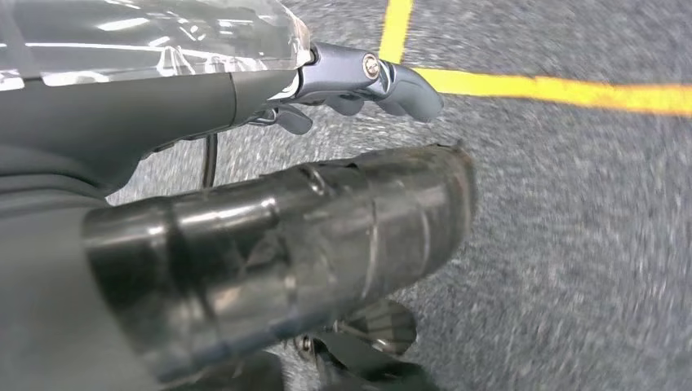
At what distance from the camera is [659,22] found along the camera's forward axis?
23.5 cm
